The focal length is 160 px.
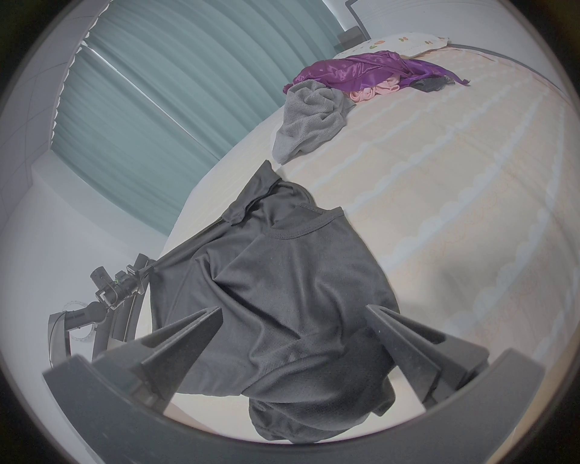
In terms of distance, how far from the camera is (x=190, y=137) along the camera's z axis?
121.8 cm

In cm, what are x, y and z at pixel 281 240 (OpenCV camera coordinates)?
(-1.0, 1.0, 19.3)

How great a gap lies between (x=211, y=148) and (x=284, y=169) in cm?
146.5

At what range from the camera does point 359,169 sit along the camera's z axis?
0.194 m

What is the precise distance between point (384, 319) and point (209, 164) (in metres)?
1.826

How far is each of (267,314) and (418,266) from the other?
0.517 ft

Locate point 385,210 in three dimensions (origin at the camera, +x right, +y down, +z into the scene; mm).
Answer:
(100, -23, 147)

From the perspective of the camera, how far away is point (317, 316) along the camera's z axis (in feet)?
0.438

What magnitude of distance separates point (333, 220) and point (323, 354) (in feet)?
0.426

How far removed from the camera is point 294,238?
0.604 ft

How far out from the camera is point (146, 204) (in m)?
1.644

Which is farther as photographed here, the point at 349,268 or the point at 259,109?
the point at 259,109

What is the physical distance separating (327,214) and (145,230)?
275.7 cm

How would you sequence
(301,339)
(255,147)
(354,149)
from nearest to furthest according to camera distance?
(301,339) < (354,149) < (255,147)

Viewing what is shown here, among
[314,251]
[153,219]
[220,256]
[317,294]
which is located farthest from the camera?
[153,219]

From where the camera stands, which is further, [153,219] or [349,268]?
[153,219]

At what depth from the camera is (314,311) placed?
5.43 inches

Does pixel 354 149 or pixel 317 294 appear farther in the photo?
pixel 354 149

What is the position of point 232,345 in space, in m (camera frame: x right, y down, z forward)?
(-0.074, 0.145, 0.168)

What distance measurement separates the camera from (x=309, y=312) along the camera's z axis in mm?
140

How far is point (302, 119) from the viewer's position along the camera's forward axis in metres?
0.262

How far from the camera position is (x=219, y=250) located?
0.992ft

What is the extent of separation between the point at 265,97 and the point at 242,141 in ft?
1.745
